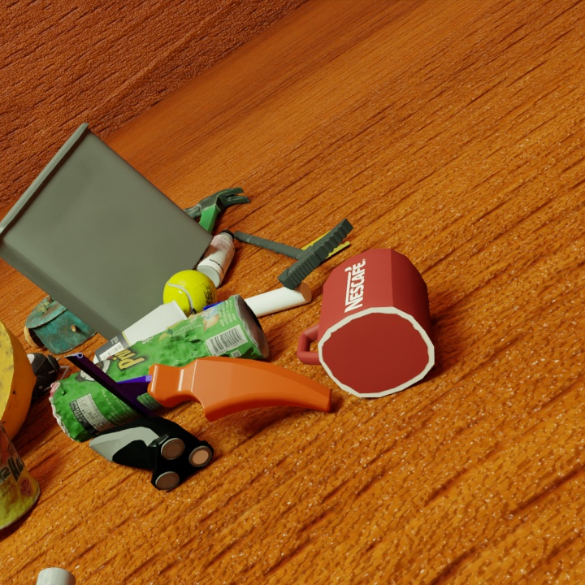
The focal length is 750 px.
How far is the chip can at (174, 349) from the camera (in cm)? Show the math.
Opposite edges: (54, 417), (258, 323)
Actual size parallel to the image plane ≈ 23.0 cm
Apparent size = √((258 - 54)² + (417 - 323)²) = 225 px
Depth = focal length · actual size / apparent size = 750 · 23.0 / 225 = 76.7 cm
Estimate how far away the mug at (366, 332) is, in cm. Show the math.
Opposite edges: (372, 249), (371, 398)
Actual size parallel to the image plane ≈ 12.3 cm
Apparent size = √((372 - 371)² + (398 - 249)²) = 149 px
Depth = focal length · actual size / apparent size = 750 · 12.3 / 149 = 61.9 cm
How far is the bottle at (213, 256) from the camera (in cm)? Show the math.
Opposite edges: (231, 234), (207, 276)
Actual size parallel to the image plane ≈ 6.5 cm
Apparent size = √((231 - 207)² + (276 - 234)²) = 48 px
Depth = focal length · actual size / apparent size = 750 · 6.5 / 48 = 101.6 cm
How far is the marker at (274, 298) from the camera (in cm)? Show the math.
Opposite edges: (249, 307), (310, 289)
Actual size parallel to the image plane ≈ 7.1 cm
Apparent size = √((310 - 249)² + (307 - 289)²) = 64 px
Depth = focal length · actual size / apparent size = 750 · 7.1 / 64 = 83.2 cm
